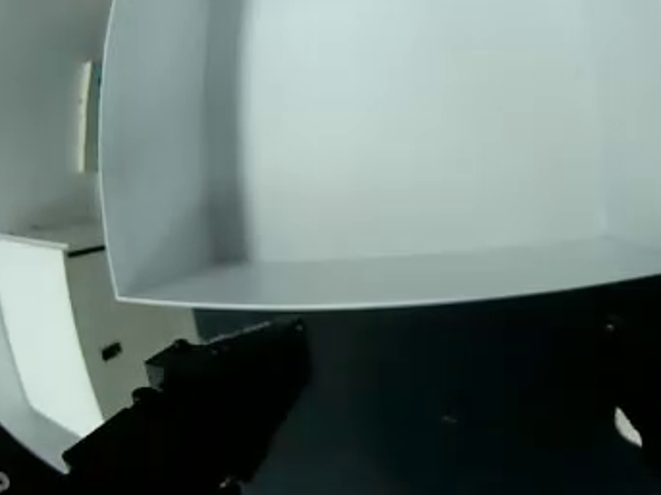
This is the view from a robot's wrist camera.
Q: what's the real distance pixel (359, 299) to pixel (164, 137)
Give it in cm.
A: Approximately 21.7 centimeters.
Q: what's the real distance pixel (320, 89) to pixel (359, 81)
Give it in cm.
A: Approximately 3.6 centimeters.
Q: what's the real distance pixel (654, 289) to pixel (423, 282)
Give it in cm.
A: Approximately 23.5 centimeters.
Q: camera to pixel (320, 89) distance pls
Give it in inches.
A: Estimated at 13.4 inches.
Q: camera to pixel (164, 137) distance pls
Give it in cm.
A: Its depth is about 32.0 centimeters.
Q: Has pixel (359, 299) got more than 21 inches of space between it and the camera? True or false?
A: false
